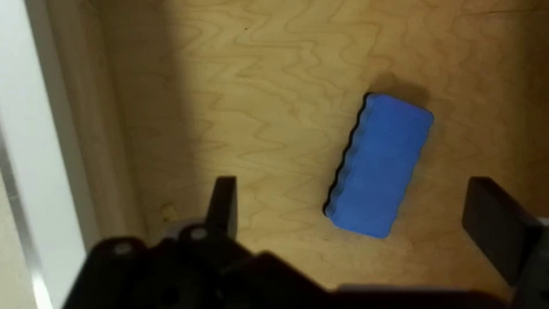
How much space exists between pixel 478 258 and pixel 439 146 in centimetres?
11.9

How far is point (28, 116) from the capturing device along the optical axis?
0.539 feet

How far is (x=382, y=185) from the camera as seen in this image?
0.328 metres

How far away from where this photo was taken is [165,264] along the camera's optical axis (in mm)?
111

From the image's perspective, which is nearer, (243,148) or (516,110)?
(243,148)

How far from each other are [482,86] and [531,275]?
0.307 meters

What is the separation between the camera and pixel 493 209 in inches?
5.52

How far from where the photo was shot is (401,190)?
0.333 m

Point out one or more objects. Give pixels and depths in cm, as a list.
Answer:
- sponge [378,167]: 32.4 cm
- walled top drawer [268,51]: 30.9 cm

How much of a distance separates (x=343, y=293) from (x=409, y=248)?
0.311 m

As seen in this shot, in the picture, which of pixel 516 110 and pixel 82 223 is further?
pixel 516 110

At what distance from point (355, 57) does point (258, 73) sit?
3.07 inches

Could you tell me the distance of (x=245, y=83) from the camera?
310 mm

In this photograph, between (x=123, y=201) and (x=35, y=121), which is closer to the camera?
(x=35, y=121)

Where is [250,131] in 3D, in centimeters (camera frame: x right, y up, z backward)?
(-1.8, 1.7, -31.9)

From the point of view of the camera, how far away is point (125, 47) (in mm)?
284

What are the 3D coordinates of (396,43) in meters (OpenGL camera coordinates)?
(0.096, 0.088, -0.333)

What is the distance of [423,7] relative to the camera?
33.2 centimetres
